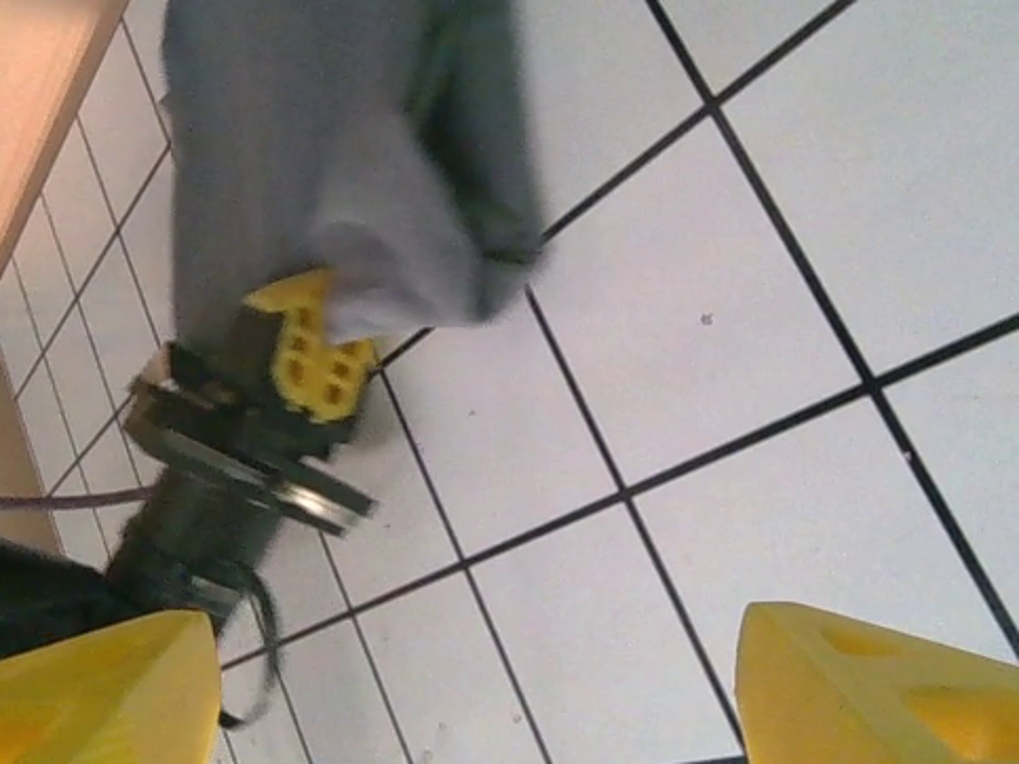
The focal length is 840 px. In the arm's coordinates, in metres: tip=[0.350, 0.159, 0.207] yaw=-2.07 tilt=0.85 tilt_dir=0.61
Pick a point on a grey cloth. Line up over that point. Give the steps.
Grey cloth: pixel (347, 106)
Spot straight below the gripper: (973, 399)
Offset right in the image ~ -0.210 m
Offset up in the image ~ 0.099 m
Image right, in the arm's axes = (cos(yaw), sin(yaw)) = (cos(-2.07), sin(-2.07)) = (-0.479, -0.878)
Image up, in the arm's axes = (-sin(yaw), cos(yaw)) = (0.878, -0.479)
Move = offset right * image right + offset up * image up = -0.210 * (-0.479, -0.878) + 0.099 * (0.878, -0.479) = (0.188, 0.137) m
New position = tip + move = (0.350, 0.159) + (0.188, 0.137) = (0.538, 0.296) m
Length of the move = sqrt(0.188**2 + 0.137**2) = 0.233 m
Lined up before the move (within 0.02 m)? 0.233 >= 0.02, so no
